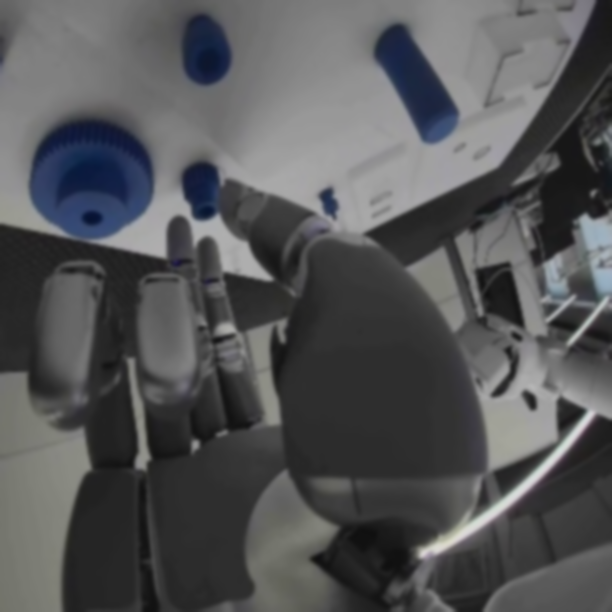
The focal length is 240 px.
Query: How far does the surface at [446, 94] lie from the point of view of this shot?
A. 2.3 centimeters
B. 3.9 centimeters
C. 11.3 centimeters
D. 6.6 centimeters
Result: D. 6.6 centimeters
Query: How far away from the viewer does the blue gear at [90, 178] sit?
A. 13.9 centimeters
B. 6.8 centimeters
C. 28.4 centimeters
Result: B. 6.8 centimeters
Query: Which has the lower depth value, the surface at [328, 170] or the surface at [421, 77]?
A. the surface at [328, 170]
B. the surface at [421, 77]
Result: B. the surface at [421, 77]
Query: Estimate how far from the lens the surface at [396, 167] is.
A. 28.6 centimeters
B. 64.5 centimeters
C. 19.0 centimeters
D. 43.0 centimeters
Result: C. 19.0 centimeters
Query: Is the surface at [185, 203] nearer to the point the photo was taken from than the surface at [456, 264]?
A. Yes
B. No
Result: A. Yes
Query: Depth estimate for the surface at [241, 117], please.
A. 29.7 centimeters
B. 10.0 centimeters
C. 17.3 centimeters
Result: B. 10.0 centimeters
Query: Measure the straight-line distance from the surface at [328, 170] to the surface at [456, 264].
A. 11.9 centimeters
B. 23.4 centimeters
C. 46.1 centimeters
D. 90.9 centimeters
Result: D. 90.9 centimeters
